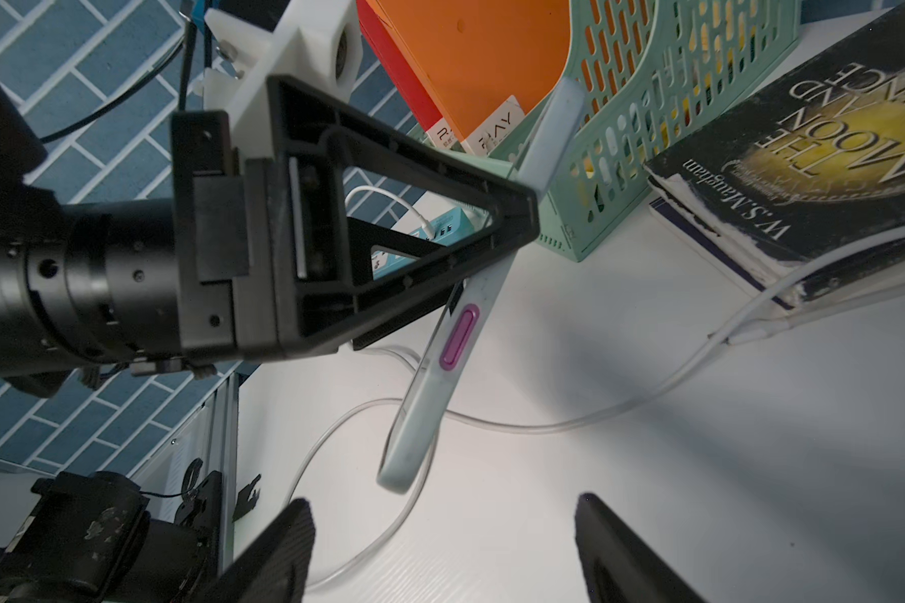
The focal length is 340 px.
In the camera picture, the vertical way to aim at the phone at (x=449, y=367) is up.
The TCP must translate sideways to align with the phone at (x=449, y=367), by 4 mm right.
Counting only the direction the gripper points, the phone at (x=449, y=367) is ahead of the jaw tips by 35 mm.
